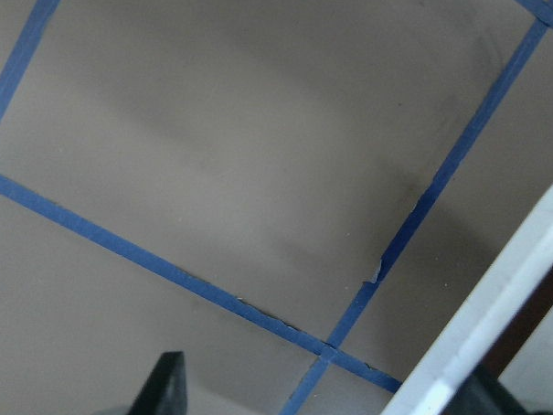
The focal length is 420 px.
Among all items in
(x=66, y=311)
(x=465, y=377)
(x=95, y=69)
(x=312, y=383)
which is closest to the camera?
(x=465, y=377)

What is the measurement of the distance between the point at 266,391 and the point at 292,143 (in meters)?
0.164

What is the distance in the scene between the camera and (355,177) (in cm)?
25.5

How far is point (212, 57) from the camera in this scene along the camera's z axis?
232 mm

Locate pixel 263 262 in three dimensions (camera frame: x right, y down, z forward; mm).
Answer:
(-8, 34, 262)

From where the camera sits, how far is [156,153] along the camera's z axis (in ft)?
0.791

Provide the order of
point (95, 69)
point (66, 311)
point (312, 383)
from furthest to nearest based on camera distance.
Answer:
point (312, 383) → point (66, 311) → point (95, 69)

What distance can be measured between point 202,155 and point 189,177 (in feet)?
0.049

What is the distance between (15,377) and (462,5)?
0.348 metres

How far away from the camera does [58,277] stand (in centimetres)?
25.2

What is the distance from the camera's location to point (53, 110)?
231mm

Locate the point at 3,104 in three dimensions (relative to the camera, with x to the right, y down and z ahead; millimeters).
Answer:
(-148, -56, 228)

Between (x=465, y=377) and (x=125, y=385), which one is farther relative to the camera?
(x=125, y=385)

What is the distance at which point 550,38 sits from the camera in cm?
24.6

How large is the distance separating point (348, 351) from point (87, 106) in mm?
219

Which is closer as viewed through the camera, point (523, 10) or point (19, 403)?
point (523, 10)

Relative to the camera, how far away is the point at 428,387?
133 millimetres

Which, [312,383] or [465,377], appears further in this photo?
[312,383]

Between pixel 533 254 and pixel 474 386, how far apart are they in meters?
0.042

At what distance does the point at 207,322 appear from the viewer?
0.267 metres

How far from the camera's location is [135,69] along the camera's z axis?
230 mm

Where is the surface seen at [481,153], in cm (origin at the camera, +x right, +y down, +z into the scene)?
(12.6, -3.4, 25.8)

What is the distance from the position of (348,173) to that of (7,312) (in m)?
0.220
